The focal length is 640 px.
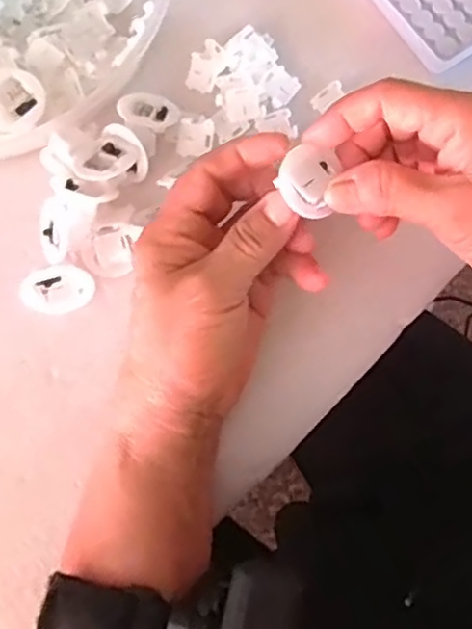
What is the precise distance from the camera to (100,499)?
287mm

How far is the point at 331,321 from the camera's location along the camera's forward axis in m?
0.332

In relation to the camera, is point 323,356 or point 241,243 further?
point 323,356

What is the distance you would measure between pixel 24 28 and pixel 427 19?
235 mm

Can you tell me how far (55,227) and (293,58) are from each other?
16.4cm

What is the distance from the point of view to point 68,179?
0.335 meters

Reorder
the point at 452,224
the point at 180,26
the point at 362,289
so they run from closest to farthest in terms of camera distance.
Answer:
the point at 452,224 → the point at 362,289 → the point at 180,26

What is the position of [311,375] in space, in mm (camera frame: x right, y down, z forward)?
(39, 30, 335)

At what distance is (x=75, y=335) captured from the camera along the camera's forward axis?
0.348 m

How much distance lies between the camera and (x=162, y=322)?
0.921 feet

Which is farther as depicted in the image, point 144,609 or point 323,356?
point 323,356

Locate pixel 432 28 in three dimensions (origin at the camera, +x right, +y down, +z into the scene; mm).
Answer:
(113, -165, 340)

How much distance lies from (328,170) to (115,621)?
19.4 centimetres

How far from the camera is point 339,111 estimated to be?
260 millimetres

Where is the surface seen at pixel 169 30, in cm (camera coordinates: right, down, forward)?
(-4.2, -17.1, 37.2)

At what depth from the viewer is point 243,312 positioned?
0.288 m

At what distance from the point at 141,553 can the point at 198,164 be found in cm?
16.1

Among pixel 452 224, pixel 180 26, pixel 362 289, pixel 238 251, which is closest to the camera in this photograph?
pixel 452 224

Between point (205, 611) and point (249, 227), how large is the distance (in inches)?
5.92

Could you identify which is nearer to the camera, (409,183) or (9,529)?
(409,183)

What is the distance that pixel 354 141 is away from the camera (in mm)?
278

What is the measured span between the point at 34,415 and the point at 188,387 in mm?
101

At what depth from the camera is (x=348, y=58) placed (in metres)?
0.351
